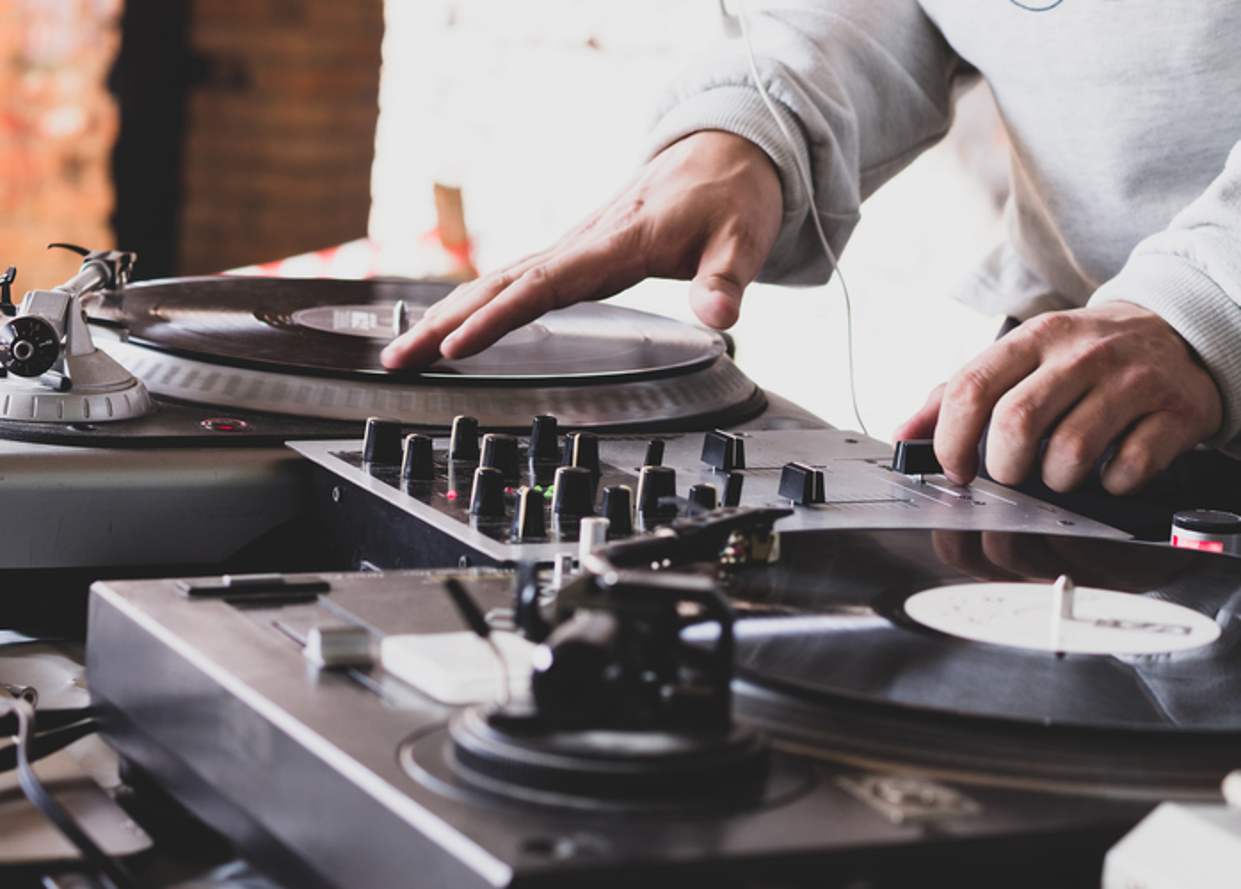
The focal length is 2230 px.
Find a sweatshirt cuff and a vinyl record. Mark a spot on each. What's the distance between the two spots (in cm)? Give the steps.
Sweatshirt cuff: pixel (760, 132), depth ≈ 108.4 cm
Vinyl record: pixel (372, 324), depth ≈ 112.5 cm
Gap in the image plane ≈ 21.4 cm
Depth gap = 112.5 - 108.4 = 4.1 cm
Straight-line distance = √(gap in the image plane² + depth gap²) = √(21.4² + 4.1²) = 21.8 cm
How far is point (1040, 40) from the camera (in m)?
1.155
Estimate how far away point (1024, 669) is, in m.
0.676
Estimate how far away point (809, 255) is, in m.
1.188
